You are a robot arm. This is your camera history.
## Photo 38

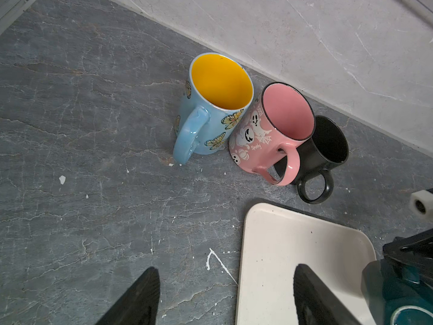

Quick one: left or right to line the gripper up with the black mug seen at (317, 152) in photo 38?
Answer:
right
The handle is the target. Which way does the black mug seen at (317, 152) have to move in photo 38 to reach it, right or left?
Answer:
left
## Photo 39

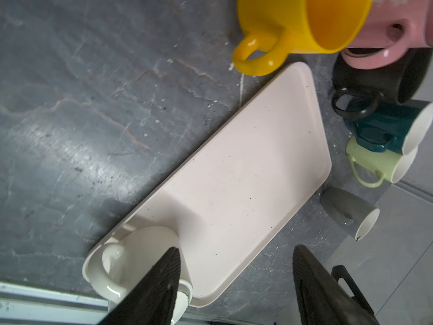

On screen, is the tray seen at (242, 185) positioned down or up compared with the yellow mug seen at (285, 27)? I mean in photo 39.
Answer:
down
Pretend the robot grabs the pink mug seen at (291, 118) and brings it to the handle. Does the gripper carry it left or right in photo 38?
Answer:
left
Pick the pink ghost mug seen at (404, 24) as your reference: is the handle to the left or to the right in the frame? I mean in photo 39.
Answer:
left
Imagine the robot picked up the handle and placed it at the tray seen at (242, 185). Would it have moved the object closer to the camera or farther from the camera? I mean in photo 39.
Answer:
farther
